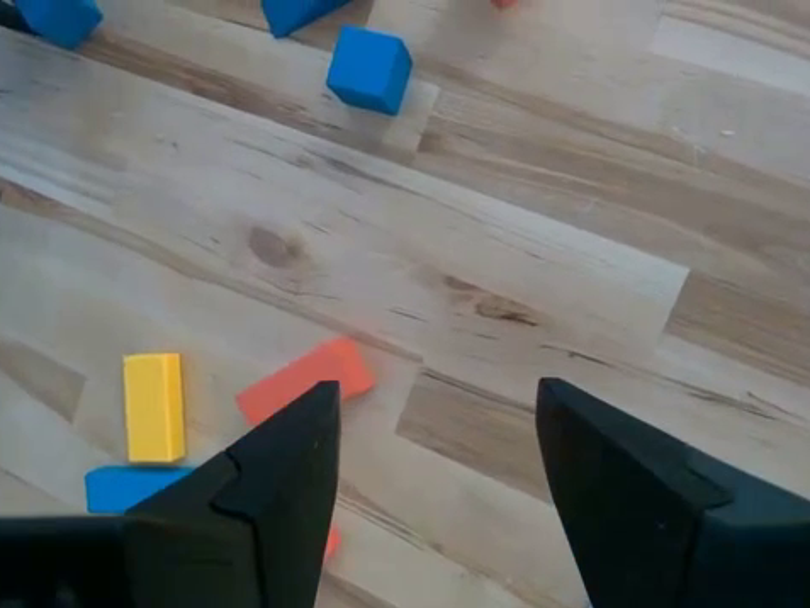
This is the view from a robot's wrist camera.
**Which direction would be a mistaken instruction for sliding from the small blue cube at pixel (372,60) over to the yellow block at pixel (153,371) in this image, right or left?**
Right.

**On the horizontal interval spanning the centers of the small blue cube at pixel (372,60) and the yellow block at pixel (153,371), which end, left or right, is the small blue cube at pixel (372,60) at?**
Right.

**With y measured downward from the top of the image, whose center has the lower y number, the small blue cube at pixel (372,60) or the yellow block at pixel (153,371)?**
The small blue cube.

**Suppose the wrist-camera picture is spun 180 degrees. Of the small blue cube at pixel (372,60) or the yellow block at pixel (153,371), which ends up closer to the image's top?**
The yellow block.

